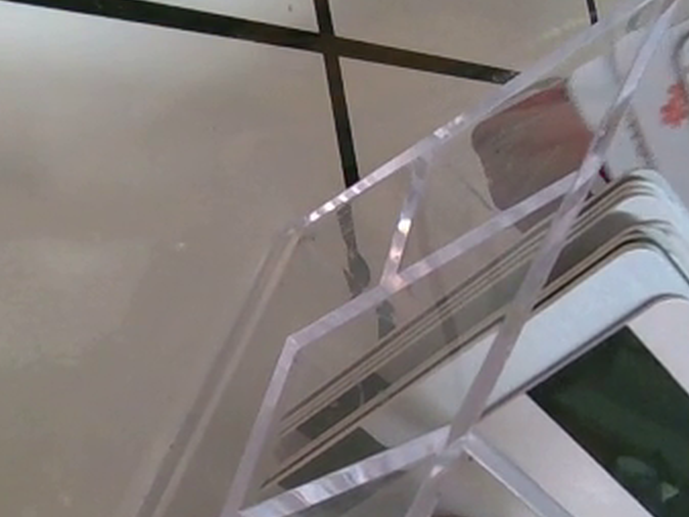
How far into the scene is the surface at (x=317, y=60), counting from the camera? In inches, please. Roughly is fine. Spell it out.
six inches
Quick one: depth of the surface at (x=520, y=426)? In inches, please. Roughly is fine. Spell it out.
four inches
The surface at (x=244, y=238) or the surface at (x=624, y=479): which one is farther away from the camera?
the surface at (x=244, y=238)
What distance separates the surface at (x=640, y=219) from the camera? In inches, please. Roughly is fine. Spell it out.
four inches
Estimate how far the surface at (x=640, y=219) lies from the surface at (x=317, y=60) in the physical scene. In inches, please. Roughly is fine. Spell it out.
three inches
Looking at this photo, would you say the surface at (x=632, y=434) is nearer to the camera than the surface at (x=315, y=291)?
yes
